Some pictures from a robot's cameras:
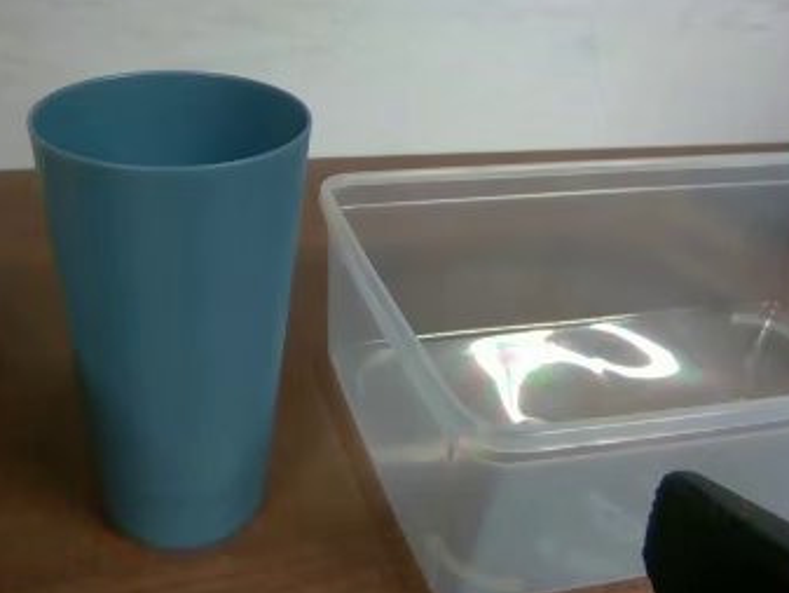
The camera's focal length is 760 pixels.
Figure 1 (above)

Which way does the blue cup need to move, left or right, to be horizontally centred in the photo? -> Right.
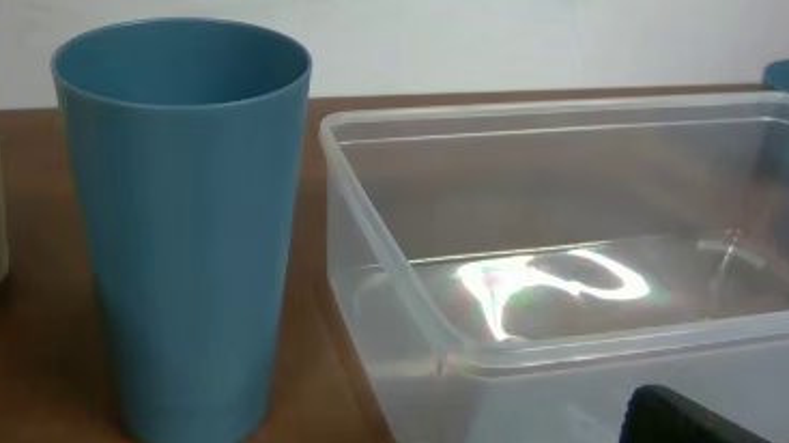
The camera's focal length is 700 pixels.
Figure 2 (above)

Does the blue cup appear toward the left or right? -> Left.
